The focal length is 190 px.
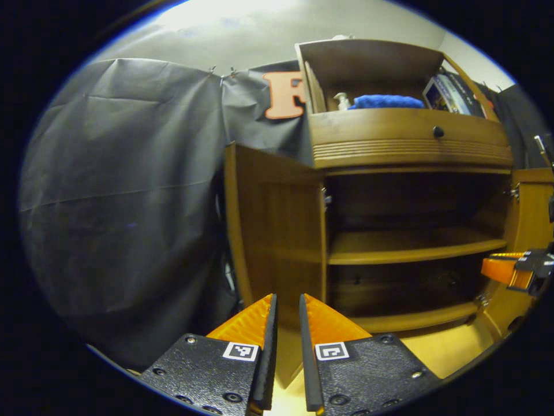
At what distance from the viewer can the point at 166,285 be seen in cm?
44.4

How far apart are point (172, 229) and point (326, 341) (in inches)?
20.94

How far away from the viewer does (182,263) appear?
0.510 meters

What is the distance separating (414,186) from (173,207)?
2.692 ft

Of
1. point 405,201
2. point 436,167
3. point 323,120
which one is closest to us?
point 436,167

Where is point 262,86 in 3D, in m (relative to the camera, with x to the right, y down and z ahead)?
(-0.087, -0.710, 0.758)

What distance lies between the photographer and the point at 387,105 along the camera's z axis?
32.0 centimetres

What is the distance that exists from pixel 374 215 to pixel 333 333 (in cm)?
65.8

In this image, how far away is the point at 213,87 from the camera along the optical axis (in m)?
0.696

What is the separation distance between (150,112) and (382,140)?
2.241ft

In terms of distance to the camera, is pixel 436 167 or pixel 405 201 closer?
pixel 436 167

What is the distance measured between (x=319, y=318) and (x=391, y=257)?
336 mm

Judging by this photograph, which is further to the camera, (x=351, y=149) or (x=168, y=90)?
(x=168, y=90)

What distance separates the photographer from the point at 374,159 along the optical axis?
0.319m

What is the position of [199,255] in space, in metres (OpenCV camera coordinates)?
(-0.271, 0.184, 0.580)

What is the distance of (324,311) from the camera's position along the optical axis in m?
0.105

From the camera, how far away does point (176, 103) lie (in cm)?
52.0

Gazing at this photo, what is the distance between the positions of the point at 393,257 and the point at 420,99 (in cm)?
78.6

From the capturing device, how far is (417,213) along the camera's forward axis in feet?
1.807

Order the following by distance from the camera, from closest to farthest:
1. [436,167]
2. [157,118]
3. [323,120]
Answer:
[436,167]
[323,120]
[157,118]

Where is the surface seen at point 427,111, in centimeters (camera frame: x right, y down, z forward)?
(32.1, -24.4, 24.4)

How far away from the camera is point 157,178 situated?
450 mm

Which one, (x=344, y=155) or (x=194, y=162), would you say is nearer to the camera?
(x=344, y=155)
